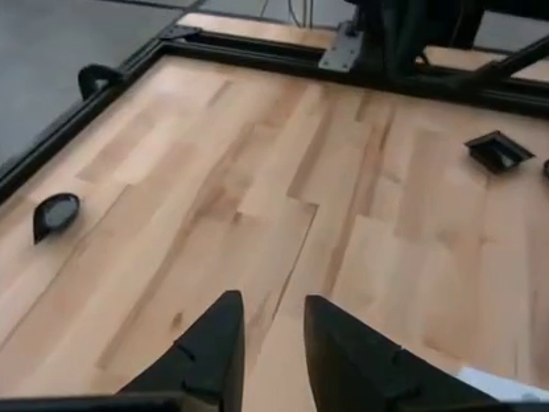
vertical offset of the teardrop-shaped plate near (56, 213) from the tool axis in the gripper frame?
85 mm down
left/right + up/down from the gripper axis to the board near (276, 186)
33 mm right, then 65 mm down
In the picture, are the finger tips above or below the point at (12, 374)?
Above
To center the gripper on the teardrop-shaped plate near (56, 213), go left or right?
Left
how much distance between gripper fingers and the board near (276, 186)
423 mm
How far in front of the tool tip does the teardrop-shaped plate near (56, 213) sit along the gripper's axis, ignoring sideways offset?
371 mm
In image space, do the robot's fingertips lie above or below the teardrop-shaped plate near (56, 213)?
Below
